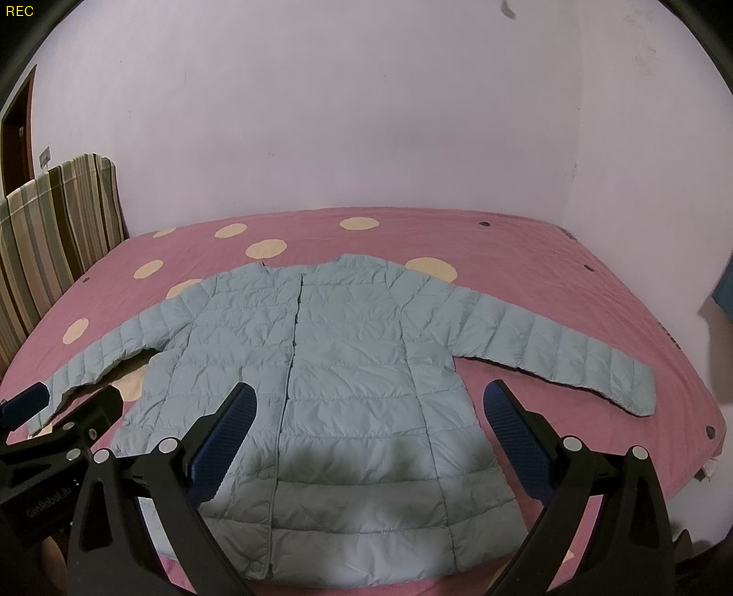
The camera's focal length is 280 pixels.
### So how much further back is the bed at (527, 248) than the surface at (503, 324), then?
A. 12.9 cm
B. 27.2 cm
B

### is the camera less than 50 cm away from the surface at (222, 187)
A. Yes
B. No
B

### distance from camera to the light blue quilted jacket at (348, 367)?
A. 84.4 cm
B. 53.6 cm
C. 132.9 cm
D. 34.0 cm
D

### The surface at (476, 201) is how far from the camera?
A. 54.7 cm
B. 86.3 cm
B

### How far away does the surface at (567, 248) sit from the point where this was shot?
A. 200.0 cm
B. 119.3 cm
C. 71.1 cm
C

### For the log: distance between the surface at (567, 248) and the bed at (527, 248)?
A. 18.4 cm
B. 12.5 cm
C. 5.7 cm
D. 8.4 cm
A

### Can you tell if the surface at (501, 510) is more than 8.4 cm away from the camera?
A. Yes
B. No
A

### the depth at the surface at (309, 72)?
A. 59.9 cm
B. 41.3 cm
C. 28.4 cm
A

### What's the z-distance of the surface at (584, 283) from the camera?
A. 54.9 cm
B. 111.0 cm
A

